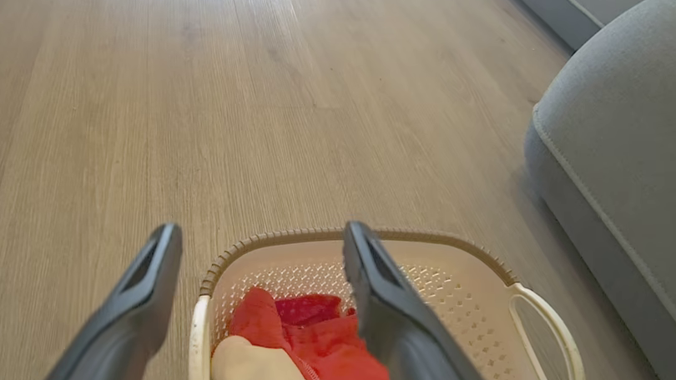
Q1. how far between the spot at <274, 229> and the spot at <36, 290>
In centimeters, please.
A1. About 29.0 cm apart.

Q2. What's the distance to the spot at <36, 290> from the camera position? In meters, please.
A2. The depth is 0.410 m.

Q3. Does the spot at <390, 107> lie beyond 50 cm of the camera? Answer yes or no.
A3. yes

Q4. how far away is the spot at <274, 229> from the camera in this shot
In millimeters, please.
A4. Looks like 546 mm.

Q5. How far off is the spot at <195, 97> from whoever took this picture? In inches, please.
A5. That's 26.1 in.

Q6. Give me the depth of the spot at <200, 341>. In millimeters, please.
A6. It's 274 mm away.

